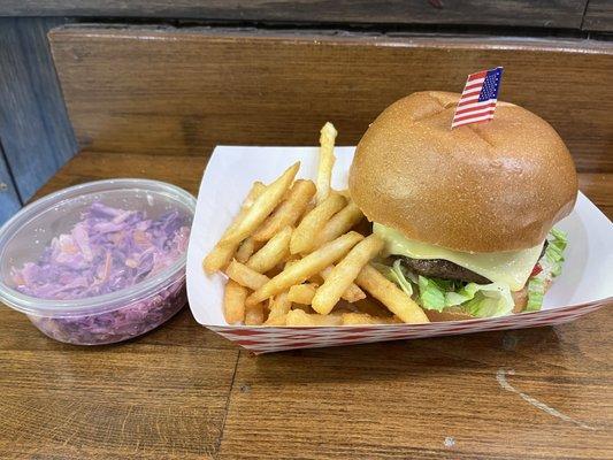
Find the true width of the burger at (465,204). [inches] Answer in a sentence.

The breadth of the burger at (465,204) is about 4.2 inches.

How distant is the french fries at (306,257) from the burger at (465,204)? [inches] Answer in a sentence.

A string stretched from the burger at (465,204) to the french fries at (306,257) would measure 3.1 inches.

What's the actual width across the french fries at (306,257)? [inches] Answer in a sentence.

The real-world width of the french fries at (306,257) is close to 4.2 inches.

